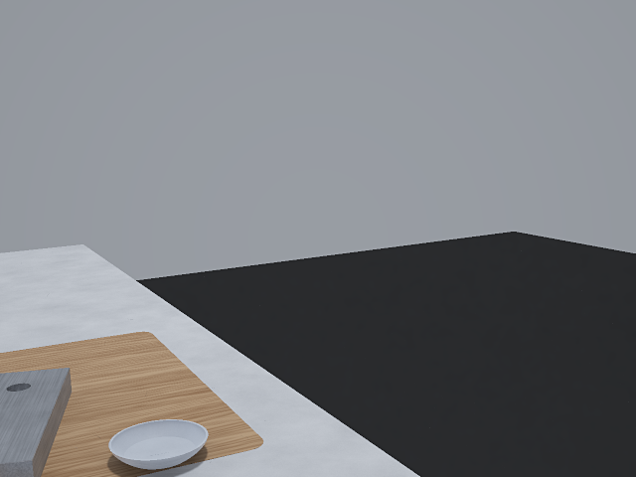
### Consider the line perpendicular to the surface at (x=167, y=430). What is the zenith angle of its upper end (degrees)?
43 deg.

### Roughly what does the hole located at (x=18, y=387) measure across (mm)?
18 millimetres.

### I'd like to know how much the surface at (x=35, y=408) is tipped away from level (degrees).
0 deg.

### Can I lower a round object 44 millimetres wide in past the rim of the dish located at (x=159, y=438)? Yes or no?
Yes.

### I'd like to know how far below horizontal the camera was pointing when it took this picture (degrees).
10 deg.

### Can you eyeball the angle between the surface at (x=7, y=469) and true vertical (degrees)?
0 deg.

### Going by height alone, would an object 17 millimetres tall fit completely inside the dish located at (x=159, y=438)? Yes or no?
No.

